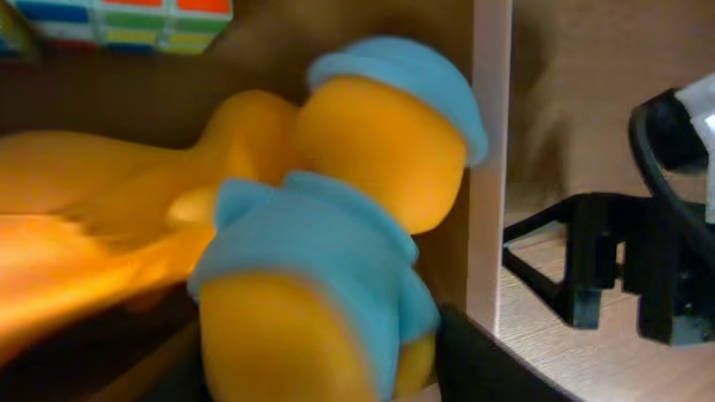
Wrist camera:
Vertical offset of the orange-and-blue toy located at (x=358, y=212) w.r.t. gripper axis, tool frame. A rough figure will do.
Answer:
Up by 0.03 meters.
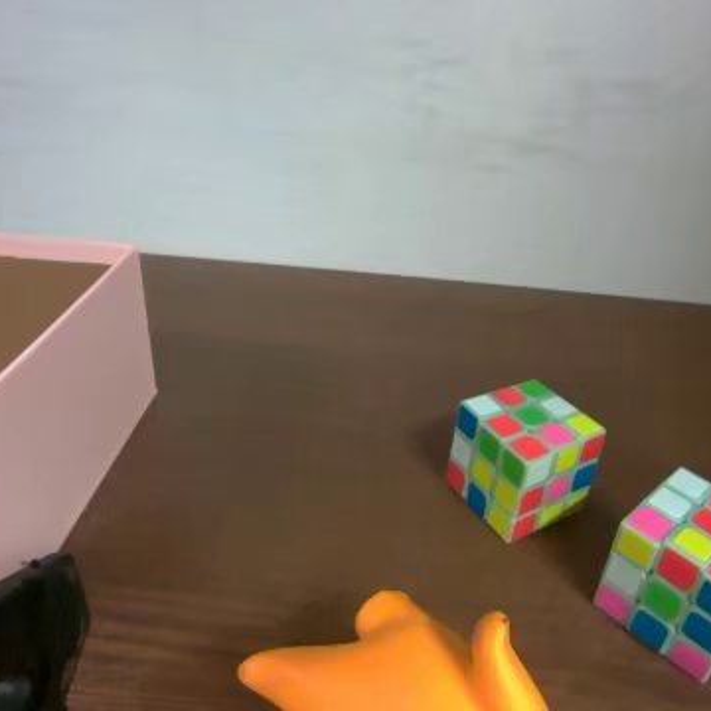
Vertical offset of the yellow toy w.r.t. gripper axis, tool frame. A rough figure will do.
Answer:
Down by 0.10 meters.
